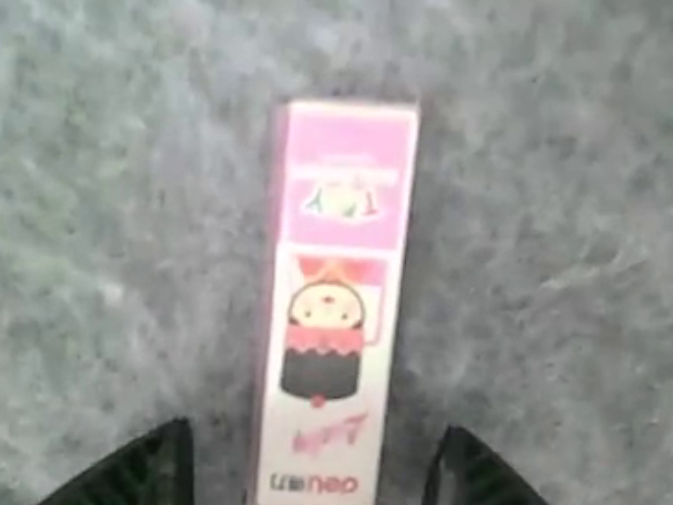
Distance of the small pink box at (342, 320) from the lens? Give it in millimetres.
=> 114 millimetres.
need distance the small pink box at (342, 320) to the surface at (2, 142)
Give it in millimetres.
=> 55 millimetres.
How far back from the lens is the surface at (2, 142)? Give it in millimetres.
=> 116 millimetres.
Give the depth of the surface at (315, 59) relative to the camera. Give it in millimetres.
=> 122 millimetres.
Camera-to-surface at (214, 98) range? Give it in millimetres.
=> 120 millimetres.
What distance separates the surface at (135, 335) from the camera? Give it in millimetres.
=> 120 millimetres.
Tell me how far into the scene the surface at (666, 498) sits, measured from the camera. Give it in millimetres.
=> 134 millimetres.
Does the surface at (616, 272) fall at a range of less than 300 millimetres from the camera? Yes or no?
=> Yes.
